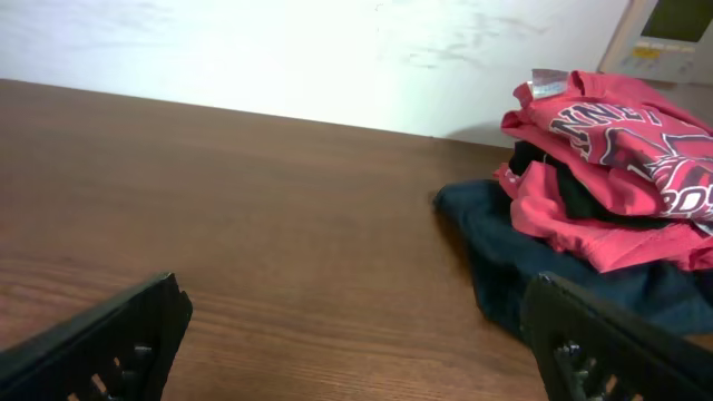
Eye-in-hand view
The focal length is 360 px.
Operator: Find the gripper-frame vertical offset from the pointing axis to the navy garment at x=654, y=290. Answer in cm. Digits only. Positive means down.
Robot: 11.7
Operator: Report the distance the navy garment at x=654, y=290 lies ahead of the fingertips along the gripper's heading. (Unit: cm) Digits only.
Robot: 16.4
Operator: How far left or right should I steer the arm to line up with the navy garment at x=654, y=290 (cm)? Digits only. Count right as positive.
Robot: 24.4
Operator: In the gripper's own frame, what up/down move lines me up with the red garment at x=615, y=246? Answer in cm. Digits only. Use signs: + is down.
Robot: 7.8
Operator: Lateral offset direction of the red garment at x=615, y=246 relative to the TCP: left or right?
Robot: right
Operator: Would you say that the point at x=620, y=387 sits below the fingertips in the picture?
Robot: yes
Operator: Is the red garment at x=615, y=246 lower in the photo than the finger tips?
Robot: no
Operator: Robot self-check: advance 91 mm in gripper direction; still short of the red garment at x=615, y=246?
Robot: yes
